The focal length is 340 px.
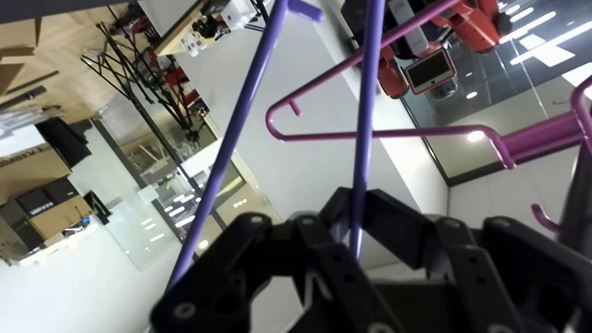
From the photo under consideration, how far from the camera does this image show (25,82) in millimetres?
2791

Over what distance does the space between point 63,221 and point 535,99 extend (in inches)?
193.45

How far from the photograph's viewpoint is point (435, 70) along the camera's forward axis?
199.8cm

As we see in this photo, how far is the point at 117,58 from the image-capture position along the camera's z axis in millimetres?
3167

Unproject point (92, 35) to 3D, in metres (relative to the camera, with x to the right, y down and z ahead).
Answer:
(-1.686, -1.089, 2.789)

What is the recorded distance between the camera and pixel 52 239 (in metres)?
3.20

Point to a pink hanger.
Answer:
[416,133]

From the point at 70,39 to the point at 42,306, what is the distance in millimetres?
2683

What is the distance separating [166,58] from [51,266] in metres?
2.53

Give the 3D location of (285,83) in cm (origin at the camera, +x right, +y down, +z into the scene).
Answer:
(-8.3, -56.1, 224.4)

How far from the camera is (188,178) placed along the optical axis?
4.32 m

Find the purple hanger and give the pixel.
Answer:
(367, 92)

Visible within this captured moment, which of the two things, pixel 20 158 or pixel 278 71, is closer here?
pixel 278 71

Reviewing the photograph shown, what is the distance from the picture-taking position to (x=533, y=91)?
354.4 cm

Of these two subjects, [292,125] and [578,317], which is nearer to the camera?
[578,317]

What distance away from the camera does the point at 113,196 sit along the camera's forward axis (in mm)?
4364

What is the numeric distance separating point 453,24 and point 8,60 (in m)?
2.33

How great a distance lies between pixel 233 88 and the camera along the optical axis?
2.44 m

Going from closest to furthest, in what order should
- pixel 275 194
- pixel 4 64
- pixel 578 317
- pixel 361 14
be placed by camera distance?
1. pixel 578 317
2. pixel 4 64
3. pixel 361 14
4. pixel 275 194
